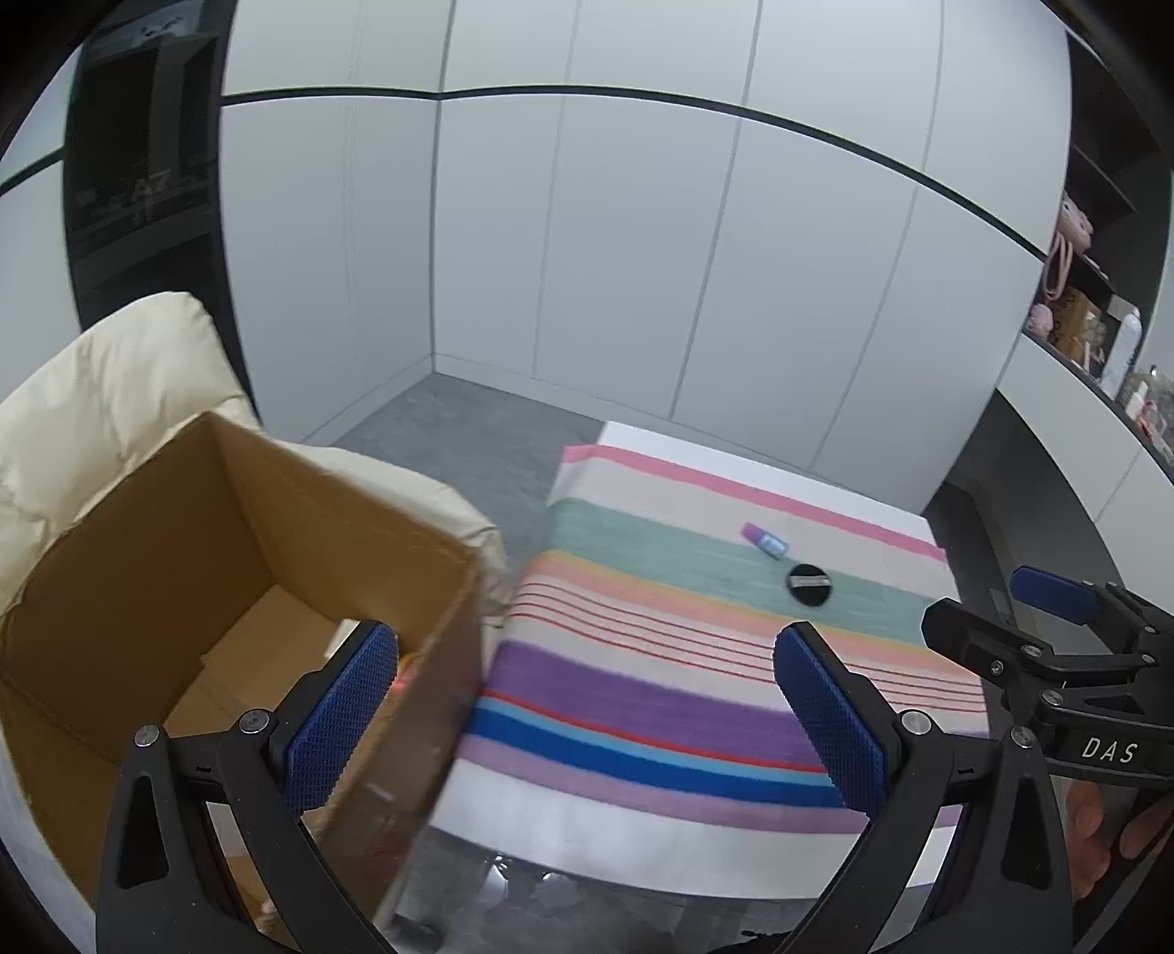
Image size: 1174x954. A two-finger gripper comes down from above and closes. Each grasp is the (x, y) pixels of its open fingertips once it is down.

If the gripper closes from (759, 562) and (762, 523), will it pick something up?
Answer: Yes

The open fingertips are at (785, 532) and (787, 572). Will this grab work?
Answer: No

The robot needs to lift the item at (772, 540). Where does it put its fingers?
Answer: [[734, 524], [789, 564]]

